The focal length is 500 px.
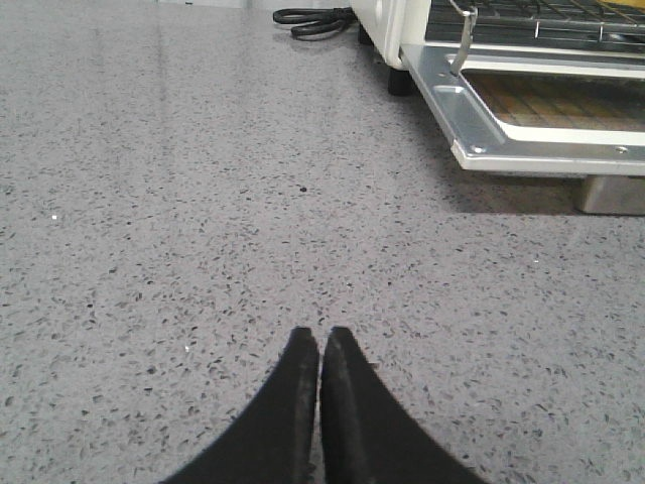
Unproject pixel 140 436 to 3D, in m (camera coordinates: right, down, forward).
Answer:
(-0.053, 0.062, 0.145)

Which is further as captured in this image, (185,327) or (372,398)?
(185,327)

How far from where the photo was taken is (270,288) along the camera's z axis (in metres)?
0.199

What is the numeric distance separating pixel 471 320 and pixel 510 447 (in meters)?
0.051

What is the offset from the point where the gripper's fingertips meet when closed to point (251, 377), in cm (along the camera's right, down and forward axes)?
(-2.3, 1.8, 4.8)

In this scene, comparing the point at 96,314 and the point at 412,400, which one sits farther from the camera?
the point at 96,314

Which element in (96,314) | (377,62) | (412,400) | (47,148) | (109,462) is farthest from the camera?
(377,62)

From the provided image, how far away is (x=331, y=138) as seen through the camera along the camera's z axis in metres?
0.317

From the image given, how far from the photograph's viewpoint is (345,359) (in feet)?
0.310

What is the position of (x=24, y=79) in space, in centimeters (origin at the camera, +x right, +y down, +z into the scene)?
(-21.5, -10.3, 36.1)

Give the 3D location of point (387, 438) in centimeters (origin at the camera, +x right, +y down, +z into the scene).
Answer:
(0.9, 3.0, 7.1)

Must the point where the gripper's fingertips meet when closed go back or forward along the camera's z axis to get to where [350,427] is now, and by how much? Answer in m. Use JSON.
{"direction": "back", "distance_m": 0.043}

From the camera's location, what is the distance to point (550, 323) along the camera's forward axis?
0.194 meters

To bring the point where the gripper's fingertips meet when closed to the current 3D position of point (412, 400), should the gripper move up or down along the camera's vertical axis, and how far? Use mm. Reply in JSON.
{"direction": "down", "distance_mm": 25}

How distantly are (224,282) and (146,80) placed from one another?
0.241m

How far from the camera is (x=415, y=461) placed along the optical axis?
0.065 metres

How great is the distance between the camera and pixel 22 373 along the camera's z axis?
159 millimetres

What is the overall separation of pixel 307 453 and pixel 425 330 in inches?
4.96

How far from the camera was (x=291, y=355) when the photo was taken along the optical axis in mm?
96

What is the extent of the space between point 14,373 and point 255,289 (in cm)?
8.3

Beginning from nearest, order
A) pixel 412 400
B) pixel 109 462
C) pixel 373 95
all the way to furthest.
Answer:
1. pixel 109 462
2. pixel 412 400
3. pixel 373 95

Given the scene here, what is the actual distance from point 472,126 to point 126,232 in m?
0.178

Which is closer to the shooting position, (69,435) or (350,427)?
(350,427)

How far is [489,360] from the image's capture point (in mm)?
176

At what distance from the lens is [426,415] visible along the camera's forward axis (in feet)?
0.515

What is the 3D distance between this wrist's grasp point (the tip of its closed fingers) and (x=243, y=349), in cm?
6.4

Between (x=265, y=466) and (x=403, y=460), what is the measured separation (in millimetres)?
18
